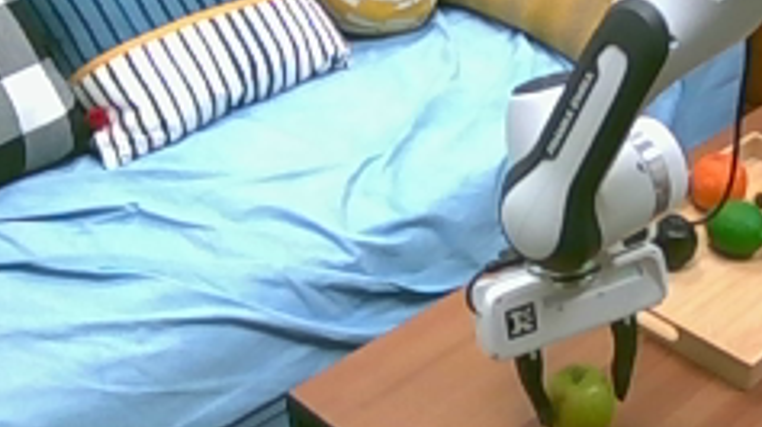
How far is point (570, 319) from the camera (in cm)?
122.7
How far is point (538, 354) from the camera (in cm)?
123.1
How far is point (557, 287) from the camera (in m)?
1.209
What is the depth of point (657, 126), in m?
1.110
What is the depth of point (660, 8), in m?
0.935
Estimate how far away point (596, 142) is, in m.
0.983
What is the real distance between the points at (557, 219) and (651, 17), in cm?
18.5
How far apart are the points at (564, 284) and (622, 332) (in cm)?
10.3
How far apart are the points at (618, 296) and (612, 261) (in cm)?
4.5
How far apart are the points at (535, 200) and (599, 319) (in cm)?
24.5
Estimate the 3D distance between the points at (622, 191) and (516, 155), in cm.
13.6
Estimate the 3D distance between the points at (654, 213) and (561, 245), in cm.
10.5
